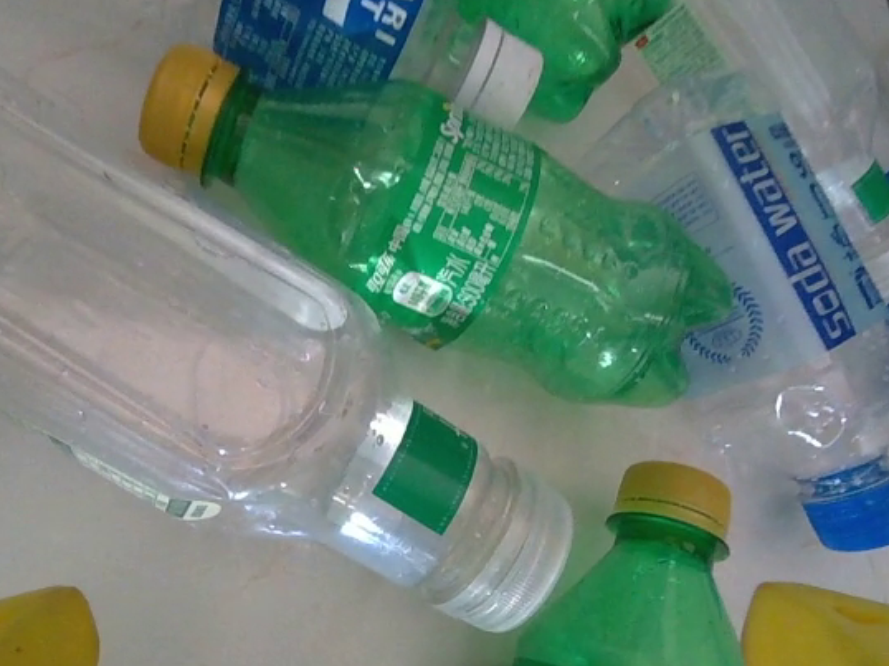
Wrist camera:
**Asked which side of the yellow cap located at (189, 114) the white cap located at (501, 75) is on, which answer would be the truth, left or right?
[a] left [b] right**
b

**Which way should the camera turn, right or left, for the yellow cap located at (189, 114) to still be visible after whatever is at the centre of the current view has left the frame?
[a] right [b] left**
b

